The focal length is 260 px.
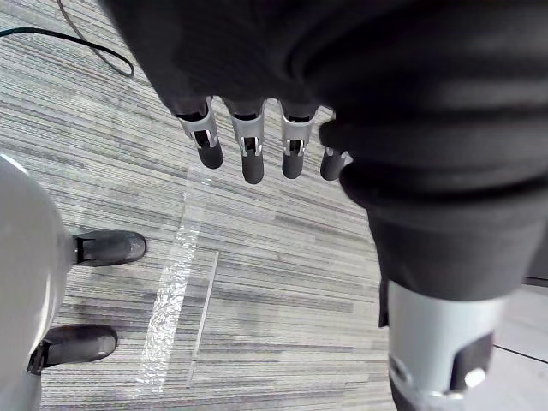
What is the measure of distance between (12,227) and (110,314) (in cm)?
37.7

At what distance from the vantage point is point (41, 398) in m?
0.447

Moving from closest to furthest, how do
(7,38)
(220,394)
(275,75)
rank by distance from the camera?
1. (275,75)
2. (7,38)
3. (220,394)

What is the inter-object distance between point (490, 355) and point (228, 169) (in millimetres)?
589

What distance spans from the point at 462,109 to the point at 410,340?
2.17 inches

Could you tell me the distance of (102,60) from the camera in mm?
497

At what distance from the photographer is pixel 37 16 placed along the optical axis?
0.451m

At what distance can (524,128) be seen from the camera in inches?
1.96

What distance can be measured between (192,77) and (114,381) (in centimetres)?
62.7

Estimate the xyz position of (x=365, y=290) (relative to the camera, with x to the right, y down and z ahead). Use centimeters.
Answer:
(26.5, 23.9, 81.0)

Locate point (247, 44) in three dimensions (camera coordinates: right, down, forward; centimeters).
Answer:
(-0.8, -4.0, 6.1)

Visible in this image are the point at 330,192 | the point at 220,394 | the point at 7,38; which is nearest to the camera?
the point at 7,38

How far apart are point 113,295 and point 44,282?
31.8 centimetres

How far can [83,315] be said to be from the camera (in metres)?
0.477

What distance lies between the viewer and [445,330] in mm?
60

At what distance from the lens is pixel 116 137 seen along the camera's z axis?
0.504 meters

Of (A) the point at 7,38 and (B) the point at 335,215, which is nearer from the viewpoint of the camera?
(A) the point at 7,38

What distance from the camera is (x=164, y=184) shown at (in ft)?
1.781

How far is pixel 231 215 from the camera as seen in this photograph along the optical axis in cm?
61.0

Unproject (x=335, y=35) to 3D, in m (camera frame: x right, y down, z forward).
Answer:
(0.010, -0.034, 0.049)

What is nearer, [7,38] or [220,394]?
[7,38]

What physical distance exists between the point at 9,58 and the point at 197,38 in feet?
2.038

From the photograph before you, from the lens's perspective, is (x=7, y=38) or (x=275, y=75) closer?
(x=275, y=75)
